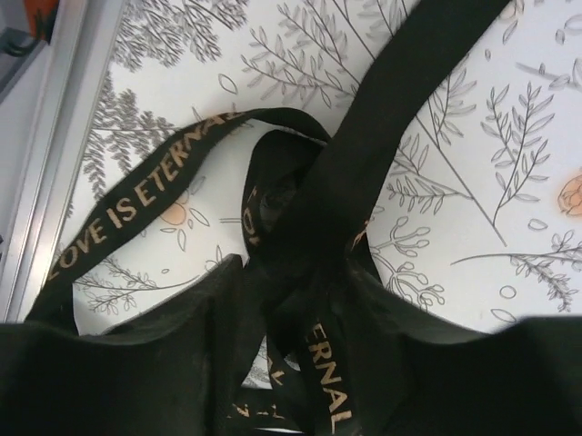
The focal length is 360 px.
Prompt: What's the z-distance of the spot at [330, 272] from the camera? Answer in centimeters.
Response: 14.4 cm.

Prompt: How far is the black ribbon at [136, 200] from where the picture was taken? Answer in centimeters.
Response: 15.5 cm.

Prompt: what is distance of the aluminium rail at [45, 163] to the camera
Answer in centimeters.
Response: 18.0 cm.

